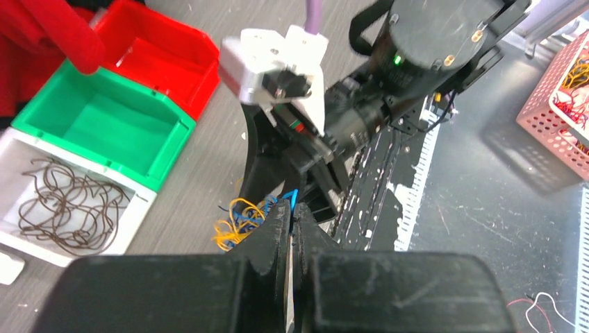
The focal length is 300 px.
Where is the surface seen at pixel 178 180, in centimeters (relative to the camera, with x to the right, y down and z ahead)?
(-18.0, 1.9, 46.4)

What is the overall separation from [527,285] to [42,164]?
0.808m

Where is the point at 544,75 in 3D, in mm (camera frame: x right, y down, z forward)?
(567, -209, 672)

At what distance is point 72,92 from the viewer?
424 mm

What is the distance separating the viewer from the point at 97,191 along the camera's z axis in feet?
1.397

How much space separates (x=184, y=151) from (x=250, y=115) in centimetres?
28.4

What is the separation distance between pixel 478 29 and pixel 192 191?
41.1 centimetres

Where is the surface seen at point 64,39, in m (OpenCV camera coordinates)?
(-0.239, -0.134, 0.309)

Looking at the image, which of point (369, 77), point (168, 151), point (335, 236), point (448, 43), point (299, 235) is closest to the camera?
point (299, 235)

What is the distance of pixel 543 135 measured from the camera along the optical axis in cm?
60.6

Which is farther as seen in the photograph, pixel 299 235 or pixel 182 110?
pixel 182 110

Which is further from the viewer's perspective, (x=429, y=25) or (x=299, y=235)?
(x=429, y=25)

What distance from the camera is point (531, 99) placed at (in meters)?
0.637

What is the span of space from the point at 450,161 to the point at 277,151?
0.444 m

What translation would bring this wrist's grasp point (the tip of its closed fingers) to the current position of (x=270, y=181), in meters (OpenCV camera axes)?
(-0.019, -0.006, 0.127)

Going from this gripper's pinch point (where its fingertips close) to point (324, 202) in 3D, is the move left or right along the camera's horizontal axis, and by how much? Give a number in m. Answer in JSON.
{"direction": "right", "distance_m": 0.028}

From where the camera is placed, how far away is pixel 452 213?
0.540 m

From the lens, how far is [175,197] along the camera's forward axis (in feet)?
1.495

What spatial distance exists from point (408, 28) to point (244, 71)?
0.096 metres

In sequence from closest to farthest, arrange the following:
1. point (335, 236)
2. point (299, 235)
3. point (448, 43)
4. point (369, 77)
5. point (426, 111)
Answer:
point (299, 235)
point (448, 43)
point (369, 77)
point (335, 236)
point (426, 111)

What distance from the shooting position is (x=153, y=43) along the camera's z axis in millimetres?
510

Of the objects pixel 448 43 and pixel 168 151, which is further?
pixel 168 151

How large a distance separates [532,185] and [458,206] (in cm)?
18.6

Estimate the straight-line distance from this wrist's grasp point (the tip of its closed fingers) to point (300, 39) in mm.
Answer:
108

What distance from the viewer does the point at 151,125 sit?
47.6 centimetres

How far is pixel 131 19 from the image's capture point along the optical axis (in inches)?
18.55

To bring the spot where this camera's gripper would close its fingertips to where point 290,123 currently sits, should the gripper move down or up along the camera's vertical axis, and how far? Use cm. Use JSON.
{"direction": "up", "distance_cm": 4.9}
